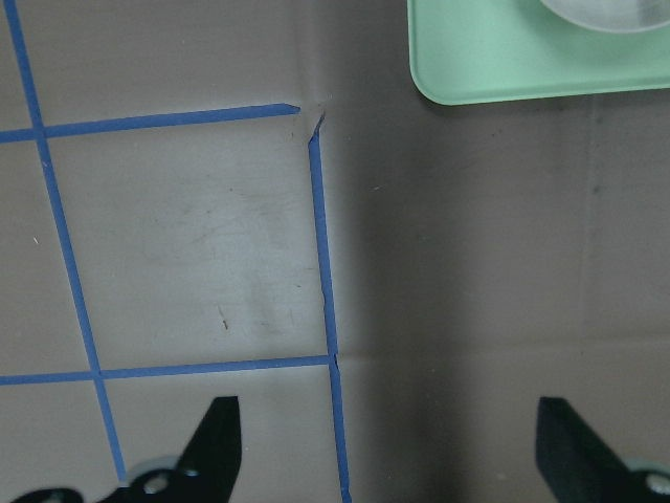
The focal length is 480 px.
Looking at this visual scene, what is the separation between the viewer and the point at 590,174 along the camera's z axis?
1.387 feet

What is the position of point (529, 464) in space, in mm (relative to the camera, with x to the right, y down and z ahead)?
(196, 222, 501)

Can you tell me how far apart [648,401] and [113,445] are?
21.53 inches

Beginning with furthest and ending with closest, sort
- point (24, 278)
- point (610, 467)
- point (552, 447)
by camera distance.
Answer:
point (24, 278), point (552, 447), point (610, 467)

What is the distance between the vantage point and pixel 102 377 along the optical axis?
1.591 ft

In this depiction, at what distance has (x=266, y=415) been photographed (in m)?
0.492

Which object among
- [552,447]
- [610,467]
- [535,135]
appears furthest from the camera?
[535,135]

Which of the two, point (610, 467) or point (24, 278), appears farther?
point (24, 278)

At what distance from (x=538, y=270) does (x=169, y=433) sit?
0.402 metres

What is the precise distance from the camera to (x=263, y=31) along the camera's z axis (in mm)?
398

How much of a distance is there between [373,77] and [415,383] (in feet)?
0.950

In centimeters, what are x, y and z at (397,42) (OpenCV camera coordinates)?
(4.7, -17.1, 39.8)

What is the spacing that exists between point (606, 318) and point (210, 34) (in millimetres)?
437

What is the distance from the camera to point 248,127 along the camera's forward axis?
418 millimetres

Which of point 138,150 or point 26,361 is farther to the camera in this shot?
point 26,361

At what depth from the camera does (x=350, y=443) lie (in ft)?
1.635

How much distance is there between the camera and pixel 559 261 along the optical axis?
17.45 inches

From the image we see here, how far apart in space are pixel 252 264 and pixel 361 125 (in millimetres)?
160

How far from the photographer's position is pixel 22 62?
40.8 centimetres

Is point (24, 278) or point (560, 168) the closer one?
point (560, 168)

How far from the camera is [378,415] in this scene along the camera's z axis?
1.605 ft

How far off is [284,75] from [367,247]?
166mm

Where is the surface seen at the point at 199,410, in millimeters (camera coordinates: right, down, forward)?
(-143, 162, 493)
